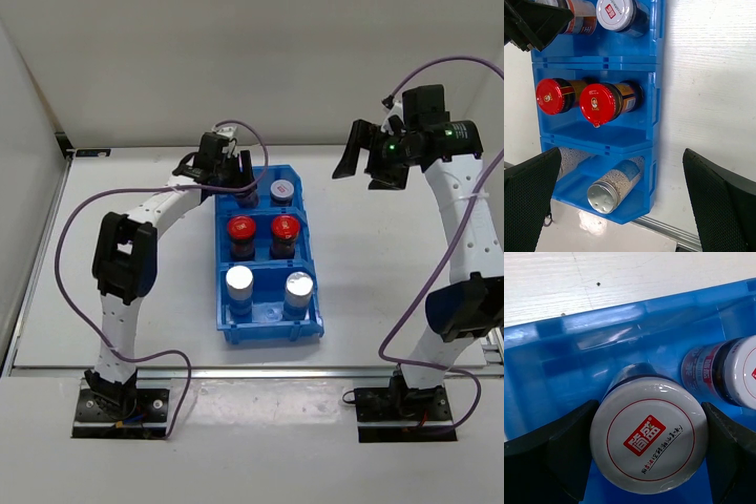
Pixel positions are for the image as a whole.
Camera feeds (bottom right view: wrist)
Question: What's the distance from my viewpoint to the blue bin at column 562, row 349, in centimeters?
Answer: 21.8

Question: Does the blue bin at column 562, row 349 lie on the left-hand or right-hand side of the gripper?
Answer: left

